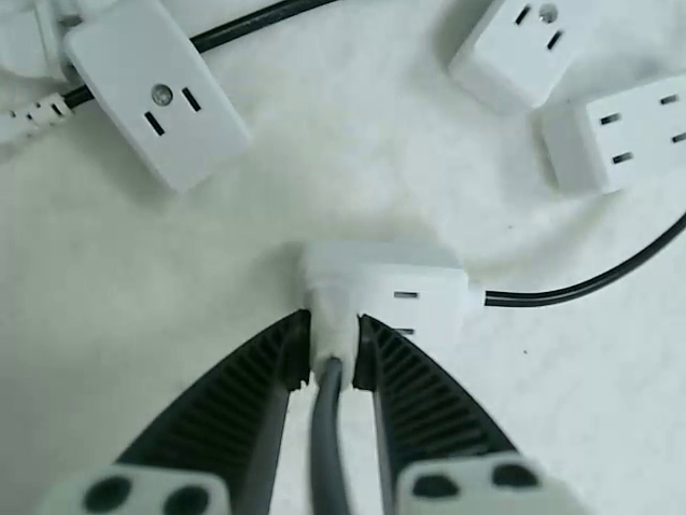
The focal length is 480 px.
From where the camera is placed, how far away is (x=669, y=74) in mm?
154

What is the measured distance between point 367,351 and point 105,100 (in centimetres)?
9.8

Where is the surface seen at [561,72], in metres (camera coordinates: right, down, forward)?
(0.067, -0.056, 0.148)

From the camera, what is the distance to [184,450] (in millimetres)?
84

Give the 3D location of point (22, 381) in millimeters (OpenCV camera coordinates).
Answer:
(-106, 41, 162)

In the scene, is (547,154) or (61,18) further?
(547,154)

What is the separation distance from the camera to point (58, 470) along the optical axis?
0.168 metres

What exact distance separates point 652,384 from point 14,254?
0.744 feet

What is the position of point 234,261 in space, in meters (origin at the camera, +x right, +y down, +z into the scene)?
(-0.036, 0.001, 0.159)

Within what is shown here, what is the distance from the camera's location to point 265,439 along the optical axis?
0.313 feet

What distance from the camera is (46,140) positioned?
148mm

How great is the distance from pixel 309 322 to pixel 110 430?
8.8 cm

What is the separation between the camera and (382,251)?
0.513 feet

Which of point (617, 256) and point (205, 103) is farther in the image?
point (617, 256)

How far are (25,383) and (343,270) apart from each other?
11.2cm

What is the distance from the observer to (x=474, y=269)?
16.8cm

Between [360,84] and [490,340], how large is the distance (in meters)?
0.099

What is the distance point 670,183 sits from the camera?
16.6 cm

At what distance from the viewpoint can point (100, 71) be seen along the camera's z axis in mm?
133

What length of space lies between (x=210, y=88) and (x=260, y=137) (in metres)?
0.023

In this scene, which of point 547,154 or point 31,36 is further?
point 547,154
